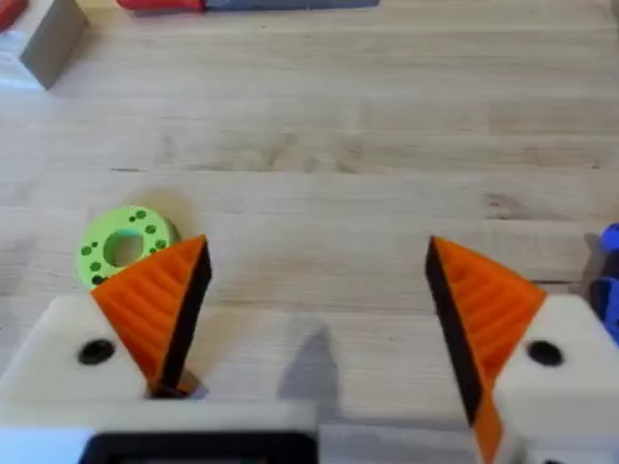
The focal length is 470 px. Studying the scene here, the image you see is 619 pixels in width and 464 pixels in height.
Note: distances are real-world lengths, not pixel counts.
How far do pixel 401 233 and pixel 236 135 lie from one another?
0.649 feet

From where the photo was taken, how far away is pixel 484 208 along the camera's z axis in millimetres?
435

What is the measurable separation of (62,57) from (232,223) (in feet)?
1.00

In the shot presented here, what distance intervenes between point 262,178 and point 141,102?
172mm

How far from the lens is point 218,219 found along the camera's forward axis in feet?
1.48

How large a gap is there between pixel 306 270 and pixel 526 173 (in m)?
0.23

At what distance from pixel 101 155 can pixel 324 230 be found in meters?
0.25

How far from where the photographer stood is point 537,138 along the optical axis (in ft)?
1.50

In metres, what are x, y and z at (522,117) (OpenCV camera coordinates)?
(0.212, -0.114, 0.469)

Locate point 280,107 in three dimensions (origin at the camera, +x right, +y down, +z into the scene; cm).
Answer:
(-3.1, -13.2, 49.8)

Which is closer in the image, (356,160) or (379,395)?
(379,395)

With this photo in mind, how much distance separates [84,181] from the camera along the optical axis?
48.1 centimetres

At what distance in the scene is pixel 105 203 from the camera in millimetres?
470

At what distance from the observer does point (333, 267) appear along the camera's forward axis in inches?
16.73

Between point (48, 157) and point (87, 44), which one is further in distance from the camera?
point (87, 44)

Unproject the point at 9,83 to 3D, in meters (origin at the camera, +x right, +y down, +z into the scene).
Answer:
(-0.346, -0.172, 0.540)

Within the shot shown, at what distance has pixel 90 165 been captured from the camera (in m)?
0.49

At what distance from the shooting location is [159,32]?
55.6cm

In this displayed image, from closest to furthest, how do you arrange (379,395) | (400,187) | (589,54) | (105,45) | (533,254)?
1. (379,395)
2. (533,254)
3. (400,187)
4. (589,54)
5. (105,45)

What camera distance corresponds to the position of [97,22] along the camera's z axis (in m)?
0.57

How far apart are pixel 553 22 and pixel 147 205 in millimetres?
474

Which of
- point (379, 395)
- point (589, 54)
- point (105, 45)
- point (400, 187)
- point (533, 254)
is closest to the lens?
point (379, 395)

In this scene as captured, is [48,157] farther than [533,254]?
Yes
